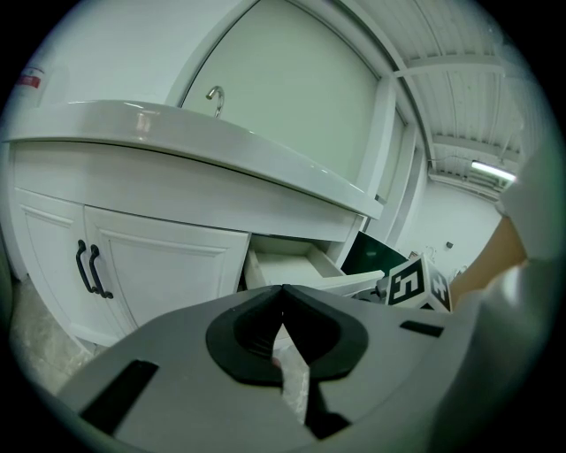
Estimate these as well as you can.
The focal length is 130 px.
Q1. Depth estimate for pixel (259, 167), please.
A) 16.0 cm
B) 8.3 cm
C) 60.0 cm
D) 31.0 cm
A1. A)

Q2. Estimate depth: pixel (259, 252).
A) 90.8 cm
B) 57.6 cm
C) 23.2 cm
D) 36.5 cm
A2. D)

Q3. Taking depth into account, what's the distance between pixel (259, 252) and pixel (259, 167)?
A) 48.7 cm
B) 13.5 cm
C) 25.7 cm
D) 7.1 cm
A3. C)

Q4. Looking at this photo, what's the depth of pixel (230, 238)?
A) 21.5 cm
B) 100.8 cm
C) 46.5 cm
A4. A)

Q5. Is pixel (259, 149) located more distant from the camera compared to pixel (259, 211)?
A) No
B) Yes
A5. A)

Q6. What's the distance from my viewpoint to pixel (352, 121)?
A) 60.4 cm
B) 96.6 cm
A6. B)

